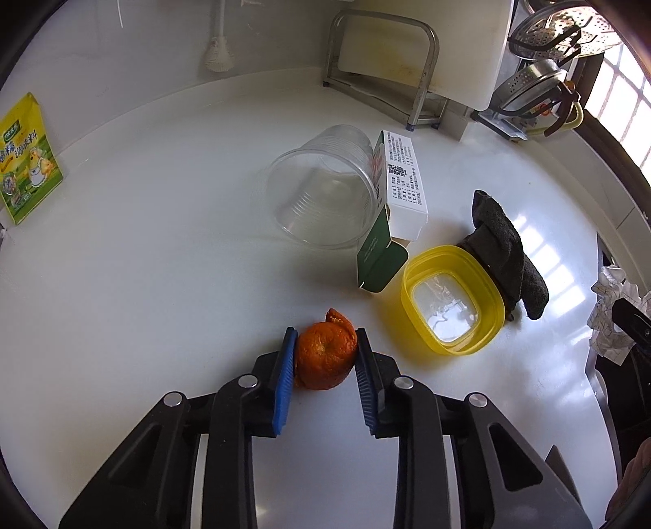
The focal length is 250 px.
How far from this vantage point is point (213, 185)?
0.191 metres

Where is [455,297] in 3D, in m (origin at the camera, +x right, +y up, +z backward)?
(0.092, -0.018, -0.158)

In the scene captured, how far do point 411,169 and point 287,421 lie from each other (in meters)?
0.166

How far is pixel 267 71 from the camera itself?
0.313 m

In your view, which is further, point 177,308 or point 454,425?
point 177,308

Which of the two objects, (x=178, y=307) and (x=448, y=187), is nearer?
(x=178, y=307)

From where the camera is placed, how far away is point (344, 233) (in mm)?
176

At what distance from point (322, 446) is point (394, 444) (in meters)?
0.038

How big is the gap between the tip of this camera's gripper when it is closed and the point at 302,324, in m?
0.015

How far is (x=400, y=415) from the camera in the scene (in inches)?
2.67

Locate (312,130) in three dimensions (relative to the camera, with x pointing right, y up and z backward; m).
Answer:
(-0.016, 0.166, -0.260)

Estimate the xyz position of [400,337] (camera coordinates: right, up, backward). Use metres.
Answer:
(0.044, -0.039, -0.139)

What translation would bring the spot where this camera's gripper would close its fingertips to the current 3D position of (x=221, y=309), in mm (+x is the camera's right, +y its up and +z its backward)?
(-60, 13, -5)

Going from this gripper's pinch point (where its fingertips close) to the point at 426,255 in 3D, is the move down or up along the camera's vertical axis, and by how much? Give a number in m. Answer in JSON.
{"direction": "up", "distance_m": 0.046}

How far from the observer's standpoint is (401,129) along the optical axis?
0.982 feet

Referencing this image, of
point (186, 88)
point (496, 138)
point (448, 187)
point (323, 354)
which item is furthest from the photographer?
point (496, 138)

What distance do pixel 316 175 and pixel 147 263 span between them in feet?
0.517

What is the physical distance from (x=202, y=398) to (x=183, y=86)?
0.410 metres

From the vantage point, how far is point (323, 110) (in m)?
0.302

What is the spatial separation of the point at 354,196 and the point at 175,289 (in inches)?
6.03

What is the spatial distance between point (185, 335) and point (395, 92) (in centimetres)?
40.8

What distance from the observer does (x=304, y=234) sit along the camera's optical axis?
172mm

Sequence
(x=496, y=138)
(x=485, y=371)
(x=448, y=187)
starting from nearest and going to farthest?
(x=485, y=371) < (x=448, y=187) < (x=496, y=138)

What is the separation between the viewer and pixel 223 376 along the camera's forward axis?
0.379 ft

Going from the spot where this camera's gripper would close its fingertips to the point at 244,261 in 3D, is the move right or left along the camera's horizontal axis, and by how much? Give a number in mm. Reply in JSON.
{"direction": "left", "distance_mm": 52}

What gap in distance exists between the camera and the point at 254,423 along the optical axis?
6.4cm
